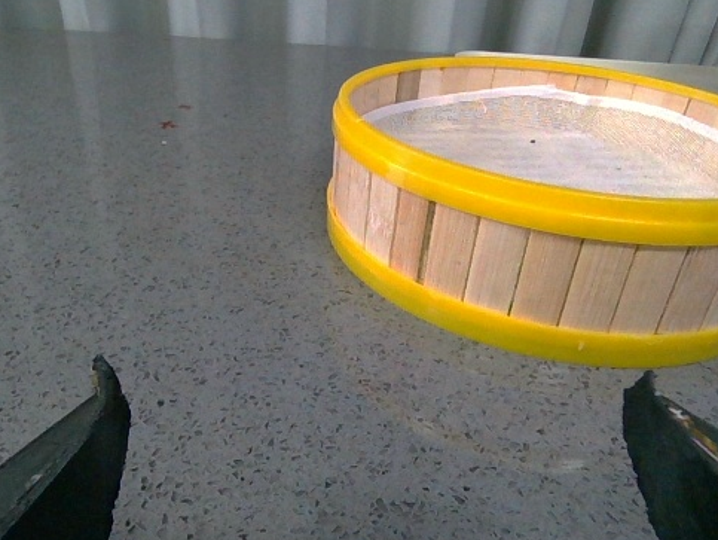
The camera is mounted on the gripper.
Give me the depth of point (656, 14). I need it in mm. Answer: 713 mm.
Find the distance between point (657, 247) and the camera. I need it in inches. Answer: Looks like 8.1 in.
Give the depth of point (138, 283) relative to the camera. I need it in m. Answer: The depth is 0.251 m.
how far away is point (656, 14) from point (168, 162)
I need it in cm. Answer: Around 61.8 cm.
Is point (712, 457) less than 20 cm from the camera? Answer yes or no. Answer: yes
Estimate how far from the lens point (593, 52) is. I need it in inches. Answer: Depth: 30.1 in.
